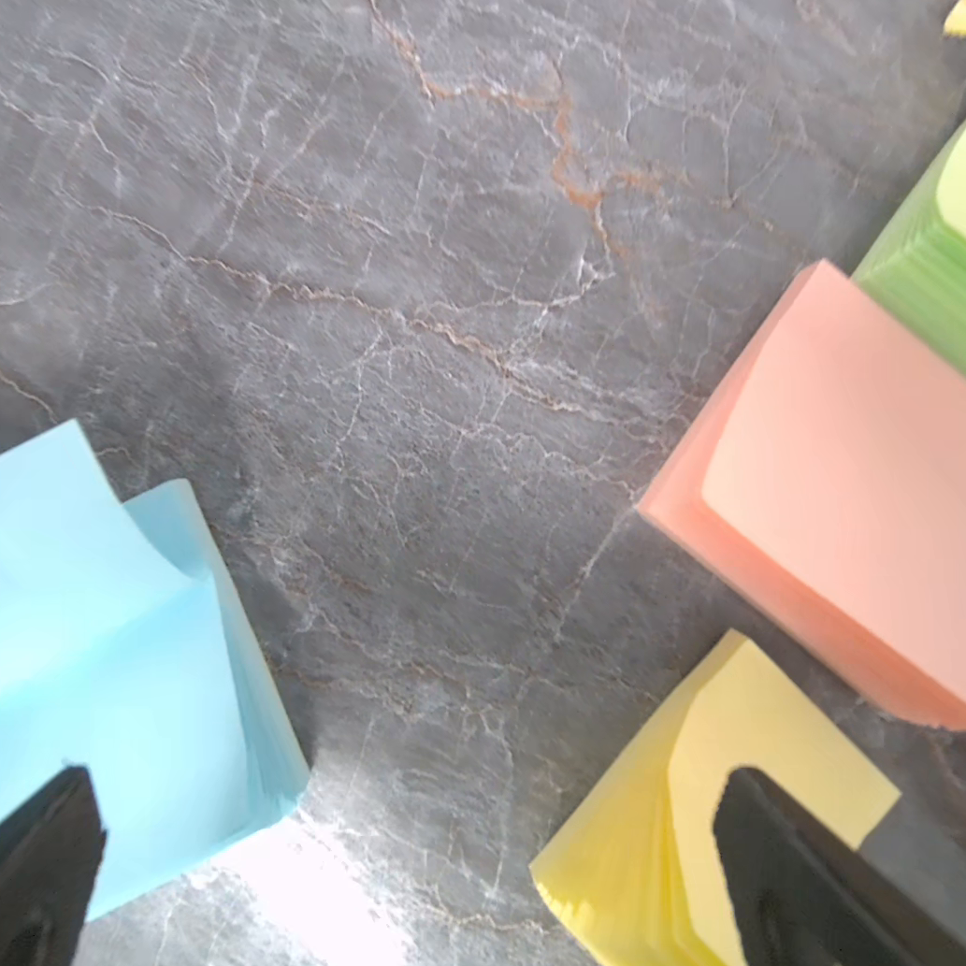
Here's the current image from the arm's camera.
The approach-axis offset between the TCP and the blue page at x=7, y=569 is 4.8 cm.
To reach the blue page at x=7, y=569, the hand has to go left.
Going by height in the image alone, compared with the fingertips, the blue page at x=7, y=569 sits higher.
